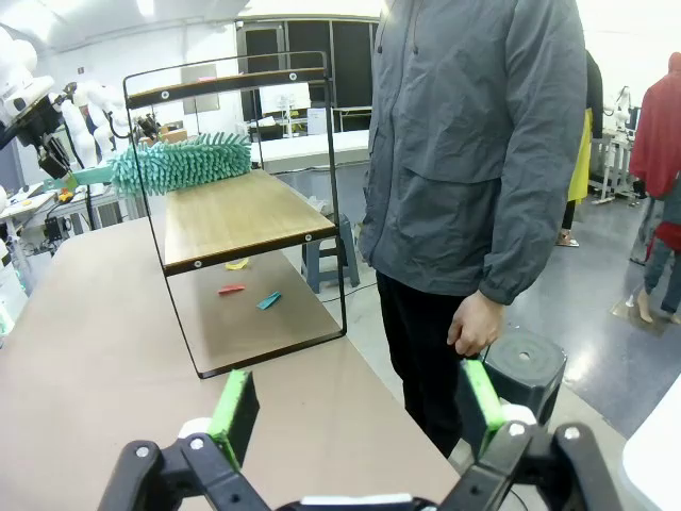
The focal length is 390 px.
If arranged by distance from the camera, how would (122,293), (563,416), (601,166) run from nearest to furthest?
(122,293), (563,416), (601,166)

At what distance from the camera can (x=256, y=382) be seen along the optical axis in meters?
0.446

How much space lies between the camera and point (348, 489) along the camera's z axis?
0.311 metres

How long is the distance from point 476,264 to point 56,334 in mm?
732

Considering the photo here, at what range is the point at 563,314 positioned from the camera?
72.63 inches

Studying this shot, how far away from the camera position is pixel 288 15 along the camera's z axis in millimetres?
5511

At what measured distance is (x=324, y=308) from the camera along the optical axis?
590 mm

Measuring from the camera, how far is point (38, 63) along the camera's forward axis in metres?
3.708

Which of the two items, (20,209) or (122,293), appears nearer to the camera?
(122,293)

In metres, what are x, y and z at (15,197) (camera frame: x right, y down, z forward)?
(-2.383, -0.497, 2.030)

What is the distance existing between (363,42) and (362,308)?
6275 mm

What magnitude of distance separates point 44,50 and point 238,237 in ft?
20.235

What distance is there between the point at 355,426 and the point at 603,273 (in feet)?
8.354

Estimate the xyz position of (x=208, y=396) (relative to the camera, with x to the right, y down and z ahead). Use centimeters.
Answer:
(-16.2, 15.8, 42.5)

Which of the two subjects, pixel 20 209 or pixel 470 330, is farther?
pixel 20 209

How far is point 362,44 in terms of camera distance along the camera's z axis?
651.3 centimetres

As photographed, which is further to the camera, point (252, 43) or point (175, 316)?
point (252, 43)

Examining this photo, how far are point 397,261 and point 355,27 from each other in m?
7.223

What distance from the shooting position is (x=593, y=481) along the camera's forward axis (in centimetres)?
6.8

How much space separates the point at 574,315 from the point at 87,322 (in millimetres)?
2140

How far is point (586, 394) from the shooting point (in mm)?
1322

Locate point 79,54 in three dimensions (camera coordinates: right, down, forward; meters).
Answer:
(-3.888, -3.119, 4.085)

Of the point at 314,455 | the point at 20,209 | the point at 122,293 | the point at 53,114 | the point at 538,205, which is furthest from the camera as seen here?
the point at 20,209
